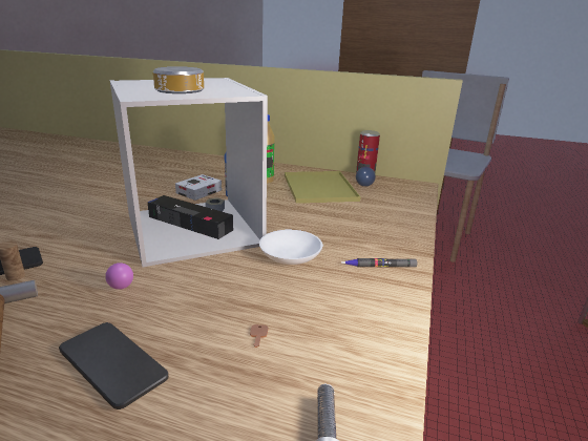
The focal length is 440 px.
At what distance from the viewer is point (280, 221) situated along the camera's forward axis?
38.26 inches

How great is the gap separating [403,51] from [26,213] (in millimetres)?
2118

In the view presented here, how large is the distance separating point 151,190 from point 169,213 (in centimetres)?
23.6

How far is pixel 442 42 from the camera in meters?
2.378

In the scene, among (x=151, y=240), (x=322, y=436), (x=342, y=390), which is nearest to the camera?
(x=322, y=436)

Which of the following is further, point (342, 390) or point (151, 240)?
point (151, 240)

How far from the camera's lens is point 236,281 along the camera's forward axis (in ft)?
2.433

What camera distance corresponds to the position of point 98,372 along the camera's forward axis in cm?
53.0

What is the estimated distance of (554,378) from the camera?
1.513 meters

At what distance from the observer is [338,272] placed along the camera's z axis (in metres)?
0.783

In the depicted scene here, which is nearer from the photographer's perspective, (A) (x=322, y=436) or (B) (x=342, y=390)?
(A) (x=322, y=436)

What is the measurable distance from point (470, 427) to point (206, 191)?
1.044 meters

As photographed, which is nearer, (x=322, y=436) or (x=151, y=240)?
(x=322, y=436)

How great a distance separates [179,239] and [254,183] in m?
0.186

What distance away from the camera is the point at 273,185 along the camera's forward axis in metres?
1.176

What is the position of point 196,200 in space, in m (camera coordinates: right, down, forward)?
(-0.237, -0.050, 1.064)

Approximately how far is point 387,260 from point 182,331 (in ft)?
1.264

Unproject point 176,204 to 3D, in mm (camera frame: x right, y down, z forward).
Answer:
(-248, -34, 923)

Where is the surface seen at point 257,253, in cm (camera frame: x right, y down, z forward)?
(-6.9, 6.3, 83.4)

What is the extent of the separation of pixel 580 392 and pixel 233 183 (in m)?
1.351

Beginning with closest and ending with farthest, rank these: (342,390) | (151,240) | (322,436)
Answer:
(322,436), (342,390), (151,240)

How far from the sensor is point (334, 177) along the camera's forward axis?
1239mm

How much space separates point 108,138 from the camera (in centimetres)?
151.5
